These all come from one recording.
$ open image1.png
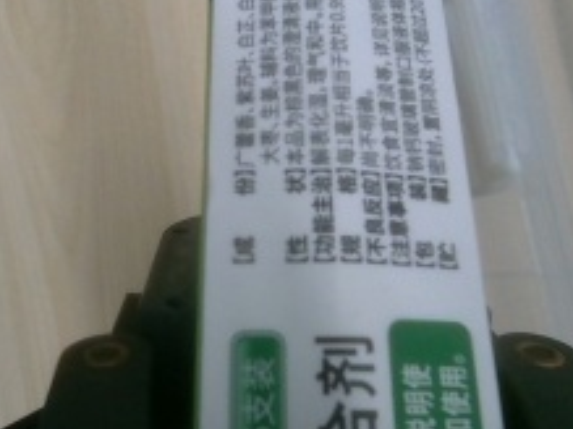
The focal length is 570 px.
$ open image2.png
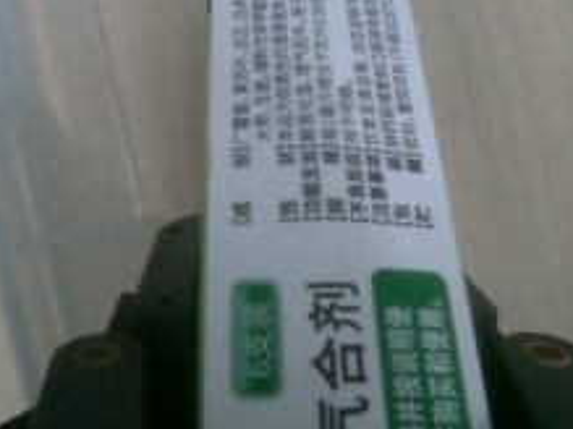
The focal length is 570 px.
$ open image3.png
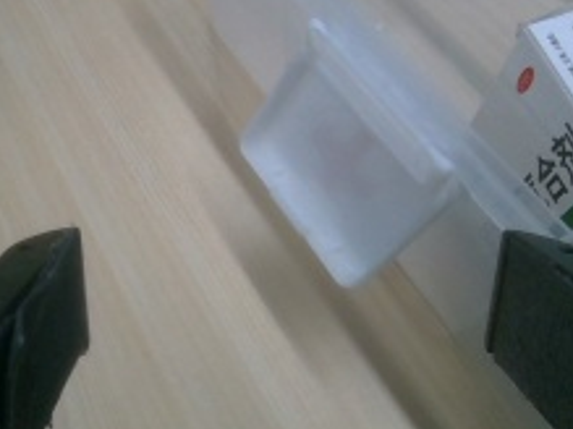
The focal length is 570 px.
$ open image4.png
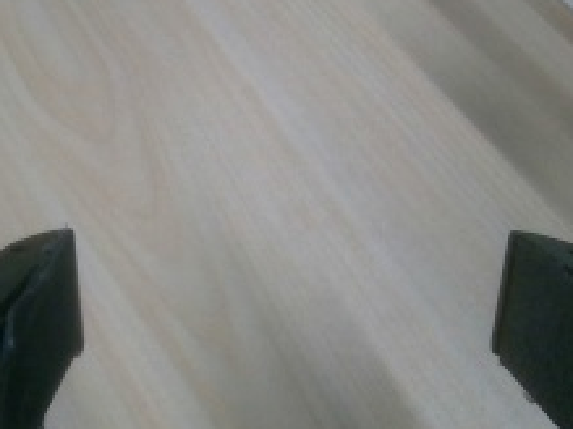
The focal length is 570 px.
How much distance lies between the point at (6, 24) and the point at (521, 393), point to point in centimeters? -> 19.5 cm
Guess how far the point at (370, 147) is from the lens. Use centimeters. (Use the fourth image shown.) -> 17.2 cm
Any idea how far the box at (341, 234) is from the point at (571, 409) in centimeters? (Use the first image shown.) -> 3.2 cm
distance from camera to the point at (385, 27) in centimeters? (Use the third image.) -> 29.9 cm
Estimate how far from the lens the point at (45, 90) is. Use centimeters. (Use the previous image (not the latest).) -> 28.1 cm
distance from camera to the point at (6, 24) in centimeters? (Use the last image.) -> 19.0 cm
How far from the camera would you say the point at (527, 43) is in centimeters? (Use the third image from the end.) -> 19.9 cm
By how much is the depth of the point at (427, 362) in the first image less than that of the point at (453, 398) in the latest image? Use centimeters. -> 7.5 cm
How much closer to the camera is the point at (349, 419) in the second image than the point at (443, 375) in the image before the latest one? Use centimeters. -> 16.4 cm
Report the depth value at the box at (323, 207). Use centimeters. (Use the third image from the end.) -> 7.4 cm
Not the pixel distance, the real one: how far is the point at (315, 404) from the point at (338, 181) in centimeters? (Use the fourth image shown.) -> 6.3 cm
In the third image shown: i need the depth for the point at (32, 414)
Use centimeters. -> 7.4 cm
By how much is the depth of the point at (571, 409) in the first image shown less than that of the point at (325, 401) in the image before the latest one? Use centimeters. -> 15.6 cm
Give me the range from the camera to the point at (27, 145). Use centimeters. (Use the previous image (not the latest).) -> 26.8 cm
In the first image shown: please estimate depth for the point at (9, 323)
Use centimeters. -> 22.9 cm
